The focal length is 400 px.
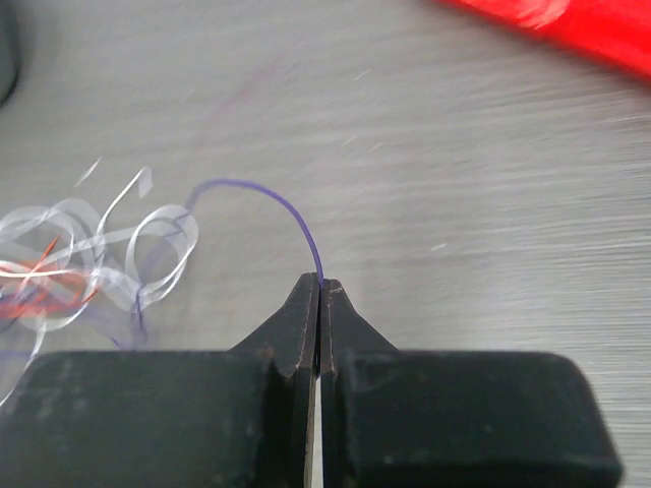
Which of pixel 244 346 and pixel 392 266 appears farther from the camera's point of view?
pixel 392 266

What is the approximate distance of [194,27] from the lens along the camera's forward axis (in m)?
0.360

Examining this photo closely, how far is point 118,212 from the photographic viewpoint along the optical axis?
1.118 feet

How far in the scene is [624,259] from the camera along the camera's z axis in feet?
0.864

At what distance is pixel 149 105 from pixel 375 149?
0.209 meters

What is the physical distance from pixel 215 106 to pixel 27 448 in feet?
1.138

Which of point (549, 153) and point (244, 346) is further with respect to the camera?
point (549, 153)

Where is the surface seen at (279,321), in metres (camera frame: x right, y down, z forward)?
(-0.012, 0.019, 0.099)

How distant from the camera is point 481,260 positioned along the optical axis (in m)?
0.280

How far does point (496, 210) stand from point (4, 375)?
42.0 centimetres

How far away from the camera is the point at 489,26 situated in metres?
0.308

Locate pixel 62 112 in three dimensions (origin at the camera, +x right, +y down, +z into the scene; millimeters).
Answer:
(-249, -123, 371)

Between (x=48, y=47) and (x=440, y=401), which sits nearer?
(x=440, y=401)

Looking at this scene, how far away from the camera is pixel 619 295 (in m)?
0.260

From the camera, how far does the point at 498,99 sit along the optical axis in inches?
11.71

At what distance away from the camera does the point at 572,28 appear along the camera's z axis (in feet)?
0.858

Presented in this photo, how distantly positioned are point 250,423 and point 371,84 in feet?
1.044
